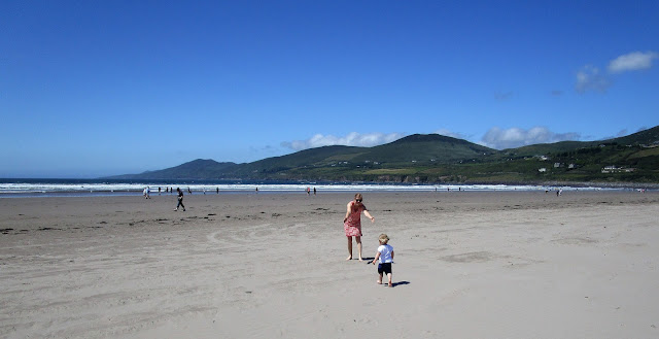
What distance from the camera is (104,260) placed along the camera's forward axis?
1130 centimetres

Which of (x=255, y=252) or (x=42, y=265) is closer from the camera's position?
(x=42, y=265)

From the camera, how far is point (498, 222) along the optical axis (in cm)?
2084

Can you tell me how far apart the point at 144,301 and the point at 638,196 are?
62685mm

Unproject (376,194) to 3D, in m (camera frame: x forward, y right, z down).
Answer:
(59.44, 6.15, 3.24)

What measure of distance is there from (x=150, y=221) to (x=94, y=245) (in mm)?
9217

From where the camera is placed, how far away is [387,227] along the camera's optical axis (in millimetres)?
19328

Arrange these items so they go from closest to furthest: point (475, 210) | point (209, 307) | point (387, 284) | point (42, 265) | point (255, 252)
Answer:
point (209, 307)
point (387, 284)
point (42, 265)
point (255, 252)
point (475, 210)

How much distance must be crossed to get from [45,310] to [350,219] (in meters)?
6.76

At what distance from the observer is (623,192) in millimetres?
69875

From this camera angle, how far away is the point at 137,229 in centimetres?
1898

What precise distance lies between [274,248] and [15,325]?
291 inches

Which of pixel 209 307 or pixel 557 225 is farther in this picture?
pixel 557 225

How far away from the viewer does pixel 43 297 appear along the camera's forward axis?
7.73m

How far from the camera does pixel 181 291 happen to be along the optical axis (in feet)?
27.0

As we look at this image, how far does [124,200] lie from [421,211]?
1100 inches

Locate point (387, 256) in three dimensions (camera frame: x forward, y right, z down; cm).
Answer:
(884, 114, 169)

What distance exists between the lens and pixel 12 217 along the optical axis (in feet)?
80.8

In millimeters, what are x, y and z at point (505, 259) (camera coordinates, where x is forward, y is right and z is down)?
(11266, 4368, 2229)

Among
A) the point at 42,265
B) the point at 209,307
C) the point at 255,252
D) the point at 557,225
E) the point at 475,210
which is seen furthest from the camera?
the point at 475,210

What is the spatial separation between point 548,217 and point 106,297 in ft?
70.0

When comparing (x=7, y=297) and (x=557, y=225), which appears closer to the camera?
(x=7, y=297)

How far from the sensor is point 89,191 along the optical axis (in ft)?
202
